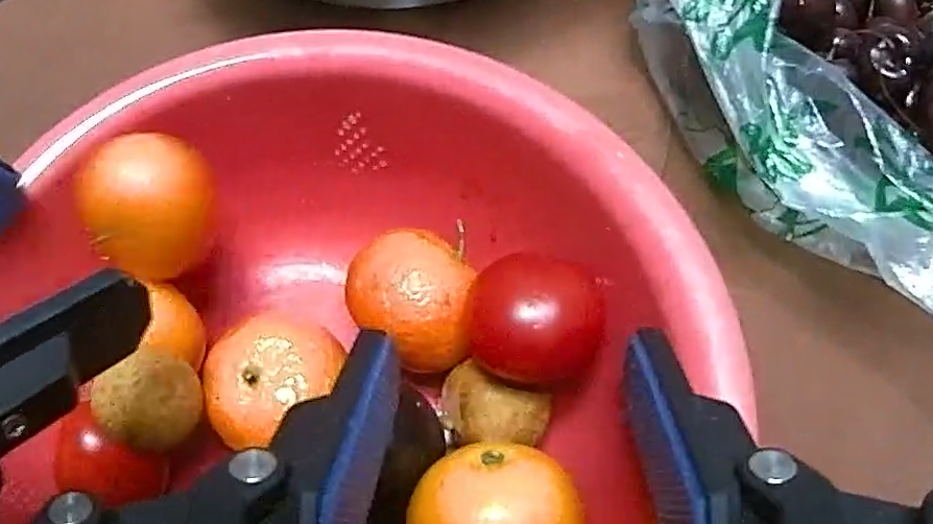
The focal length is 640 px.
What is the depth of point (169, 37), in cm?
25.5
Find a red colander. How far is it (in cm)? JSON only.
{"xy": [329, 140], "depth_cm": 17.5}
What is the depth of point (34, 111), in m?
0.23
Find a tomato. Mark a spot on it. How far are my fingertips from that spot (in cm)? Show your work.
Where the fingertips would meet: pixel (514, 360), depth ≈ 12.9 cm
Tomato: pixel (537, 309), depth ≈ 13.3 cm
Ahead = object depth - fingertip depth = 13.3 - 12.9 = 0.4 cm
Right of the fingertips ≈ 0.5 cm
Down from the fingertips ≈ -1.0 cm
Distance = sqrt(ahead^2 + right^2 + down^2) = sqrt(0.4^2 + 0.5^2 + (-1.0)^2) = 1.2 cm
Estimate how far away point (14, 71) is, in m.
0.24
